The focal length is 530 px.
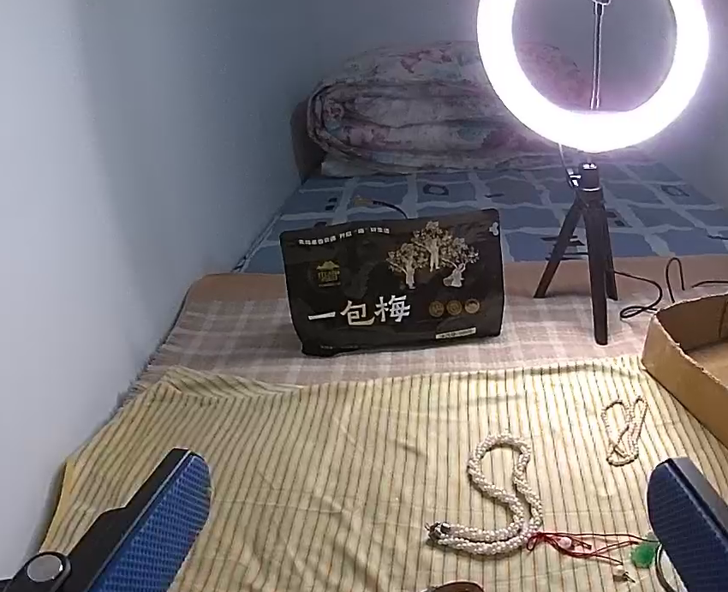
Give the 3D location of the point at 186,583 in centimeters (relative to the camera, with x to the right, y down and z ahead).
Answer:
(-13.7, 21.0, 33.5)

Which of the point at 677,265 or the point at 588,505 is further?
the point at 677,265

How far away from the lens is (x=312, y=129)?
1.272m

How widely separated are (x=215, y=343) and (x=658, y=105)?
587mm

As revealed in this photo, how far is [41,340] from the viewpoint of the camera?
429mm

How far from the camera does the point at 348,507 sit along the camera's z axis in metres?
0.393

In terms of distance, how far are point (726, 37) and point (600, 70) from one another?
62.57 inches

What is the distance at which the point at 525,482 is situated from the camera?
0.391 meters

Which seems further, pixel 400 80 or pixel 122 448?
pixel 400 80

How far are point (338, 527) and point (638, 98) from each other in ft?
1.700

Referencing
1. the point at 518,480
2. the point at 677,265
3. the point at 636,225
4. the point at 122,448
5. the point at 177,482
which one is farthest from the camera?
the point at 636,225

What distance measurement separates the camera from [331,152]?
130.5 cm

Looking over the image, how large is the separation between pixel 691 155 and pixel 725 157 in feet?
0.513

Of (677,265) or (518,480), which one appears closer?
(518,480)

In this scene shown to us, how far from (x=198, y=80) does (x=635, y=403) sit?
753mm

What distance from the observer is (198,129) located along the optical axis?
77.0cm

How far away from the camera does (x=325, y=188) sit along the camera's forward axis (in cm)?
127.5

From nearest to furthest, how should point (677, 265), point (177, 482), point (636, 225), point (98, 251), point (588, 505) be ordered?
point (177, 482), point (588, 505), point (98, 251), point (677, 265), point (636, 225)

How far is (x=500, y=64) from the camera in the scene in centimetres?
47.7

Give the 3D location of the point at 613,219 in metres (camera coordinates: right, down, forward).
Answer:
(0.487, -0.153, 0.950)

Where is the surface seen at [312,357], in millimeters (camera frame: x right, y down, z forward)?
(-59, 69, 593)

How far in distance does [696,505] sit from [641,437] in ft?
1.303

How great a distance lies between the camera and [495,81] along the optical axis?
486mm
